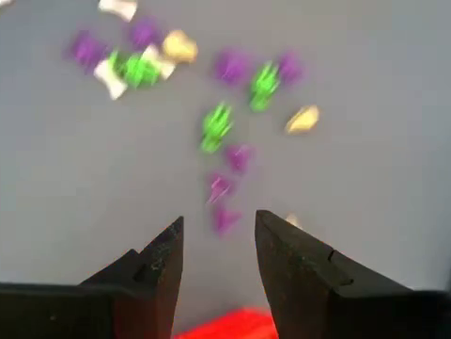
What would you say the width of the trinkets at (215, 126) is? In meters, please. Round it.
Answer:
0.02 m.
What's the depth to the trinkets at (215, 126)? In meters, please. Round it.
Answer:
0.22 m.
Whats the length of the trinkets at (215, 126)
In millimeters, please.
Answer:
38 mm.
